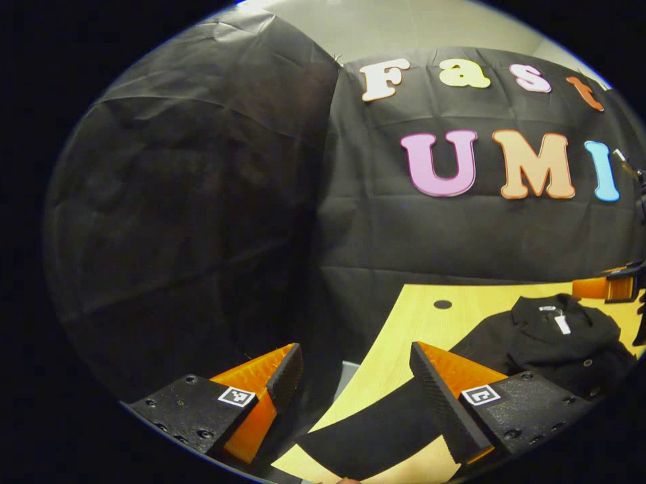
From the lens, the spot at (501, 281) is about 59.0 cm away.
Between the spot at (267, 268) and the spot at (383, 255), the one closer to the camera is the spot at (267, 268).
The camera sees the spot at (229, 131) at a depth of 38.3 cm.
Of the spot at (353, 257) and the spot at (418, 258), the more distant from the viewpoint is the spot at (353, 257).
The spot at (320, 374) has a depth from the camera of 78.7 cm.
Taking depth into account, the spot at (267, 268) and the spot at (353, 257) are 46.9 cm apart.
The segment joining the spot at (320, 374) and the spot at (229, 131) has a length of 104.8 cm.
